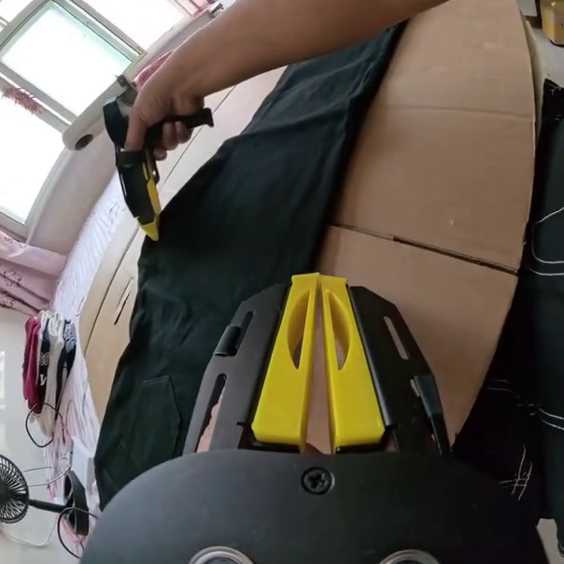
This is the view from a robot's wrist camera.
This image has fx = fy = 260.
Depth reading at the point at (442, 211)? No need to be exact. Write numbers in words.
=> twenty-seven centimetres
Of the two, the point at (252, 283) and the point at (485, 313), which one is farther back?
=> the point at (252, 283)
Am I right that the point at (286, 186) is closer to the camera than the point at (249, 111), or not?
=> yes
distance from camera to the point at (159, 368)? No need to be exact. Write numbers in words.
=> forty-eight centimetres
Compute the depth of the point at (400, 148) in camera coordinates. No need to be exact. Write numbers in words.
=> thirty-four centimetres
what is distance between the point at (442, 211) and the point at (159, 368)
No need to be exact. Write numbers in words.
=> fifty-five centimetres
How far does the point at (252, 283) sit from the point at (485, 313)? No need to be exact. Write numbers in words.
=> thirty-two centimetres
